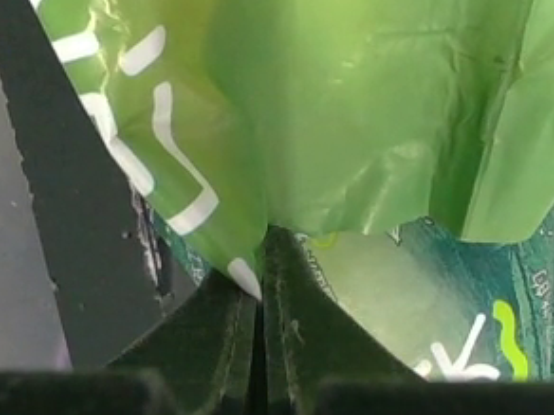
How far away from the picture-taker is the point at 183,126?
0.334 ft

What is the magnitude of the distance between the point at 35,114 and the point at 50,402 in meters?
0.312

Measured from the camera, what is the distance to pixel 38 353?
371 millimetres

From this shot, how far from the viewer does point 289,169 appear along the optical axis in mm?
132

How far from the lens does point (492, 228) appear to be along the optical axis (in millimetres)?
146

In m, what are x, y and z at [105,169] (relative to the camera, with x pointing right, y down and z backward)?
(-0.075, -0.017, -0.326)

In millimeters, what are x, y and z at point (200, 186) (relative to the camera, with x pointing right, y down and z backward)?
(-11, -3, -104)

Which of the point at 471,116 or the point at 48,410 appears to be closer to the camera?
the point at 48,410

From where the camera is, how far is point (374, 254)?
0.150 metres

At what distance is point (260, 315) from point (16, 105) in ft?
0.855

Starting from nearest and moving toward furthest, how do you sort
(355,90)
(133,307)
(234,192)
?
1. (234,192)
2. (355,90)
3. (133,307)

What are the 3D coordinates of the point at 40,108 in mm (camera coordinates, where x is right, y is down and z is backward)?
(-104, -44, -325)

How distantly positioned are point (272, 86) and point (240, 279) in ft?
0.108

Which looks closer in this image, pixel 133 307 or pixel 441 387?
pixel 441 387

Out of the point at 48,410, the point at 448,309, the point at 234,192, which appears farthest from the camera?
the point at 448,309

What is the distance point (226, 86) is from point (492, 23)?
4.9 centimetres

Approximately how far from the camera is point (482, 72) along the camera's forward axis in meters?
0.132

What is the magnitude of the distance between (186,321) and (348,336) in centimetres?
2.1

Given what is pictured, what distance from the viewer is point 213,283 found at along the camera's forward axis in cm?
11.1

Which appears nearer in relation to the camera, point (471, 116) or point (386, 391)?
point (386, 391)

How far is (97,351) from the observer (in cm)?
35.9

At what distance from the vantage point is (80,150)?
1.069 ft

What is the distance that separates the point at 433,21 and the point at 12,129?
0.819 feet
